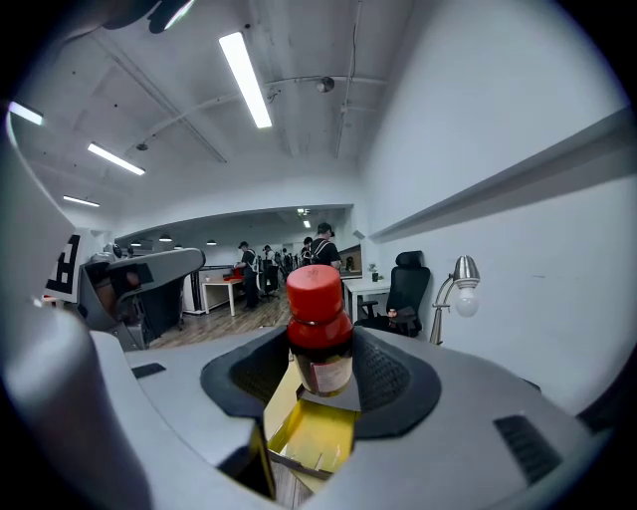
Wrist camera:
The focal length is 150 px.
(1) Depth to pixel column 285, row 246, please.
Solution: 18.5 feet
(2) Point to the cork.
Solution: No cork visible
(3) Please compare the small bottle at column 319, row 339 and pixel column 424, row 218 and say which is nearer to the camera.
Solution: The small bottle at column 319, row 339
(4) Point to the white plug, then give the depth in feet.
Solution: White plug not found
